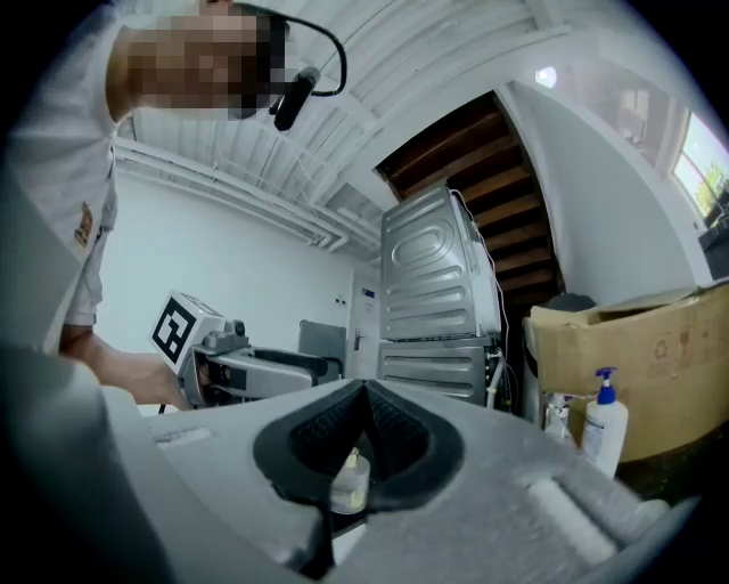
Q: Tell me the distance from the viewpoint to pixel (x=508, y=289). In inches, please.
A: ~67 inches
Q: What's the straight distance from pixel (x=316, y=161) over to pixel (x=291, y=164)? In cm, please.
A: ~33 centimeters
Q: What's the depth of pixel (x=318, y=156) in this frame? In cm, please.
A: ~146 centimeters
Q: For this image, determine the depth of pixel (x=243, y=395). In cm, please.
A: ~12 centimeters
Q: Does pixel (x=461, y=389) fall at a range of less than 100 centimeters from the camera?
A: yes
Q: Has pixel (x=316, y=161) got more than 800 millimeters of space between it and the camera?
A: yes
